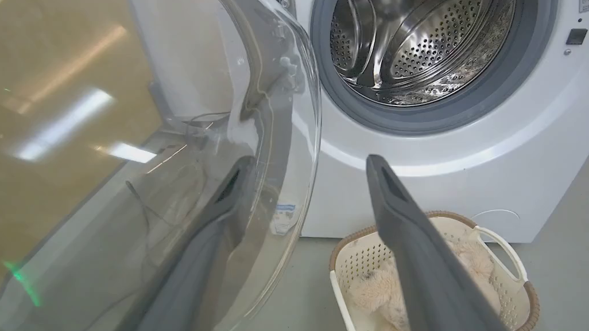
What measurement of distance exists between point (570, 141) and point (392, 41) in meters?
0.47

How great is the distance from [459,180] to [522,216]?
18.2 centimetres

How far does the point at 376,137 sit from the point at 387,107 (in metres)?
0.06

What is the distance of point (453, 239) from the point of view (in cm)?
54.0

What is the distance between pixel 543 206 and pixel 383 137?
362 mm

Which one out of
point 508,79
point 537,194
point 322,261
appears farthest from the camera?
point 322,261

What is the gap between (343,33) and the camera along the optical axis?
696 millimetres

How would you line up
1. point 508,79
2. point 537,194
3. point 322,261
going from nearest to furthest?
point 508,79
point 537,194
point 322,261

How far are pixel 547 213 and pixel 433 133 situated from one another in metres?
0.32

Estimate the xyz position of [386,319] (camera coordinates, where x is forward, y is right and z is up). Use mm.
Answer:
(496, 162, -271)

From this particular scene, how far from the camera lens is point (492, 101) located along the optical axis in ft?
1.36

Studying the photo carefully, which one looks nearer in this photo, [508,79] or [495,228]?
[508,79]

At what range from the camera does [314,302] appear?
60.4 centimetres

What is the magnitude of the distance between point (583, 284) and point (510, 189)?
290 mm

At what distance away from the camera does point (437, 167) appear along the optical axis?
504mm

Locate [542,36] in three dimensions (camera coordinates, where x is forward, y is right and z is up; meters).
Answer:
(0.341, 0.344, 0.179)

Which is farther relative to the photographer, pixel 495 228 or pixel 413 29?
pixel 413 29

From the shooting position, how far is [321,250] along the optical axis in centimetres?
69.5

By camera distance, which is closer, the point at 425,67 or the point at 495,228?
the point at 495,228

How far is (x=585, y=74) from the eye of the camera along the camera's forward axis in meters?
0.35

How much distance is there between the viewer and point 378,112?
1.556 feet

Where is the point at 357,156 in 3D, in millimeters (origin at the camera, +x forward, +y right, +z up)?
(527, 119, 17)

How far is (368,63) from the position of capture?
75.7cm
